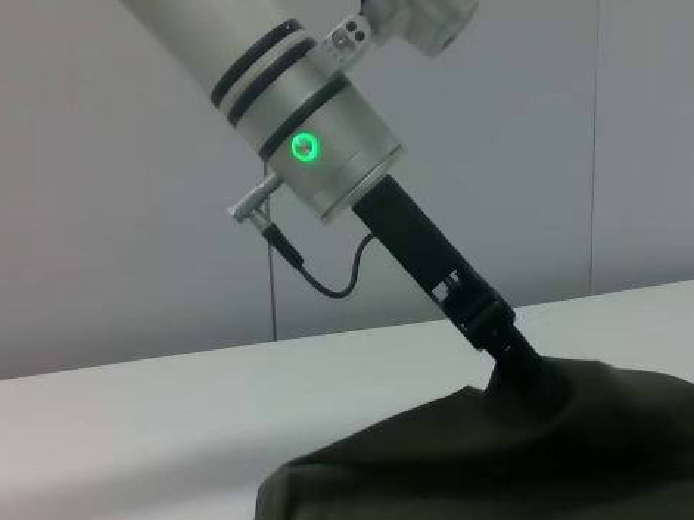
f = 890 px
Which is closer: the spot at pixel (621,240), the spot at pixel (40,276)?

spot at pixel (40,276)

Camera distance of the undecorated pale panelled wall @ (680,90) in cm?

103.2

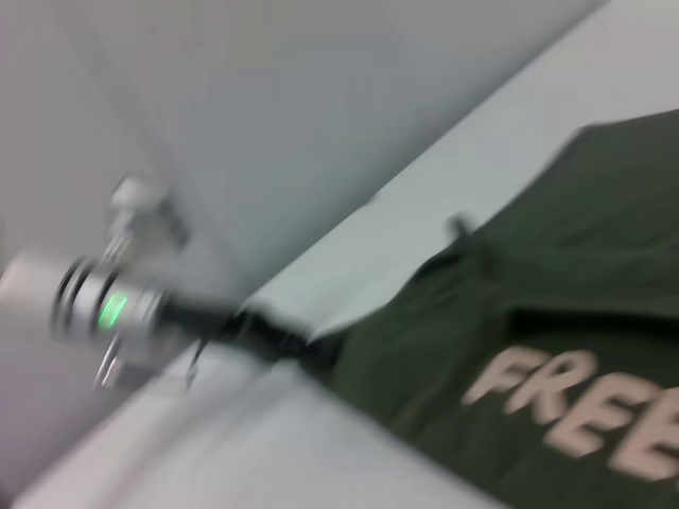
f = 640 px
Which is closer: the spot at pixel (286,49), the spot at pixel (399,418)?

spot at pixel (399,418)

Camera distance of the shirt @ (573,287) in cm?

45.3

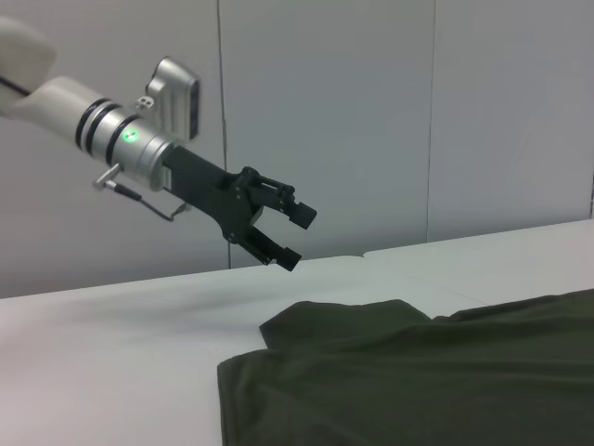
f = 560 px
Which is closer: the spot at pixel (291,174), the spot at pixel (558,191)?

spot at pixel (291,174)

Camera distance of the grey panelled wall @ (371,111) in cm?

97.2

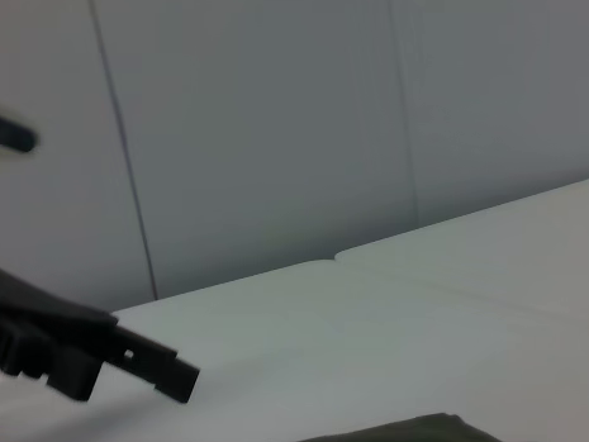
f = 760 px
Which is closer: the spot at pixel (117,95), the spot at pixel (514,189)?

spot at pixel (117,95)

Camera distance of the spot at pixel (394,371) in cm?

56.6

